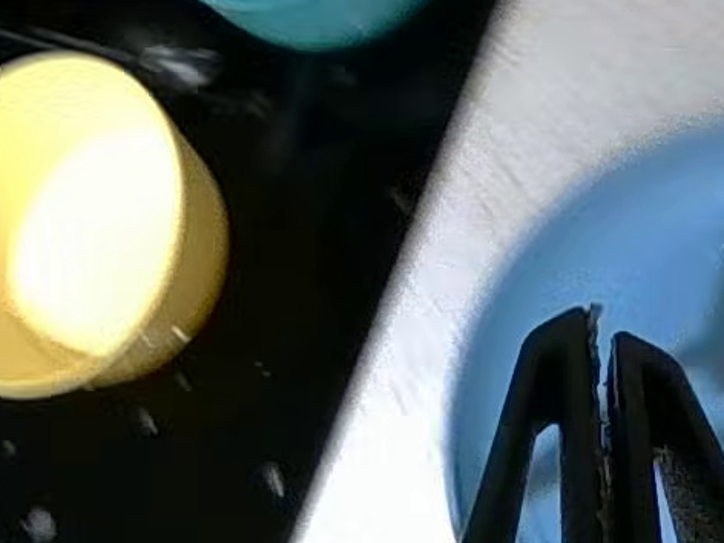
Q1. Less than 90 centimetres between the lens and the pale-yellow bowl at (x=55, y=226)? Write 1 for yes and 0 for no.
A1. 1

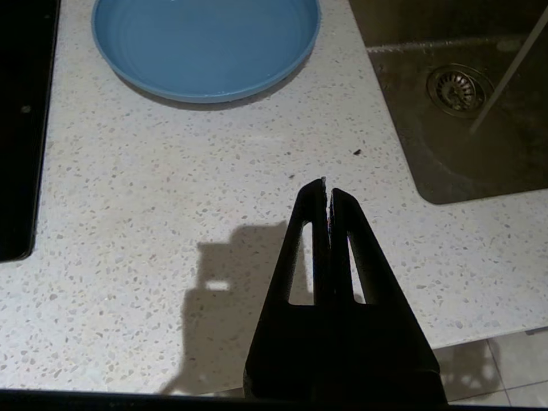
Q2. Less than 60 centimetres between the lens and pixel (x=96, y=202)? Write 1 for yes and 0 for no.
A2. 1

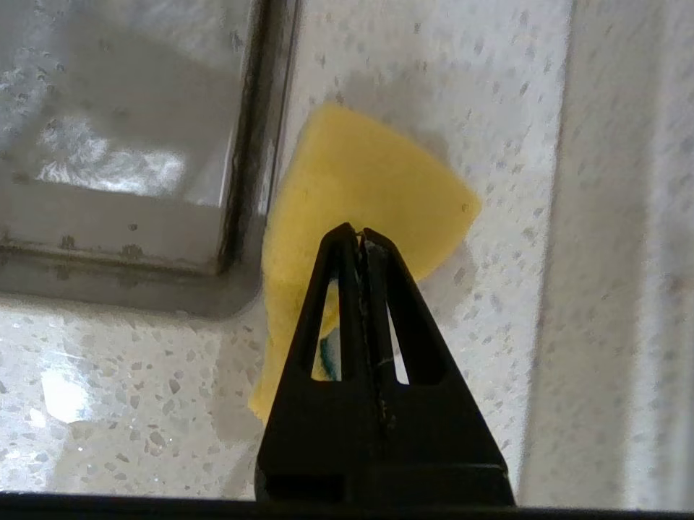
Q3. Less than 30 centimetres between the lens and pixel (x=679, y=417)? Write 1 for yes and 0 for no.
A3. 1

